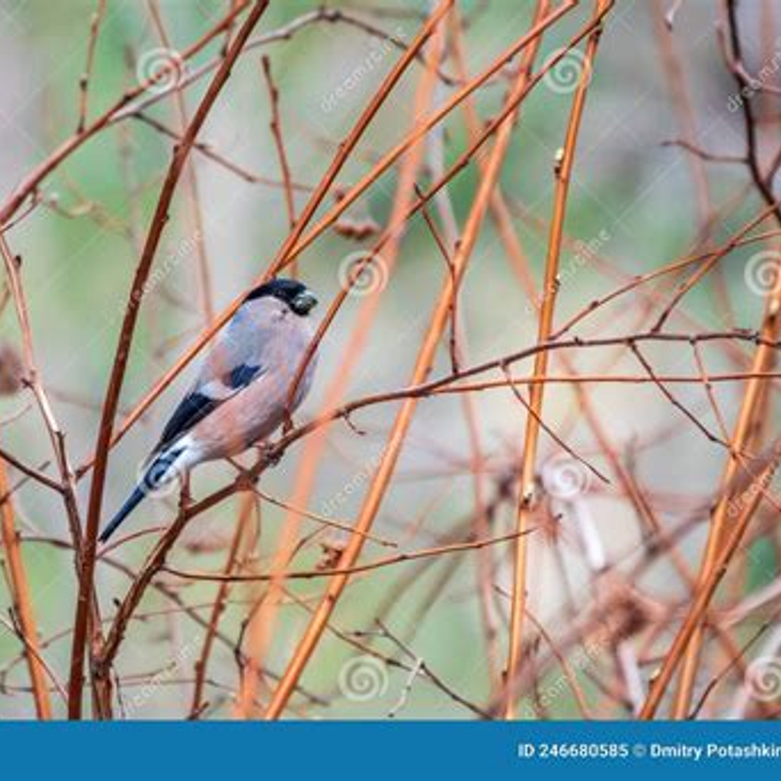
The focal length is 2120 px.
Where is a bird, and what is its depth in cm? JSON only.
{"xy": [236, 389], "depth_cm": 97.2}
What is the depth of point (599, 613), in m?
0.818
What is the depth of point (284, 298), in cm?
98.5
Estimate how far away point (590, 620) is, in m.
0.821
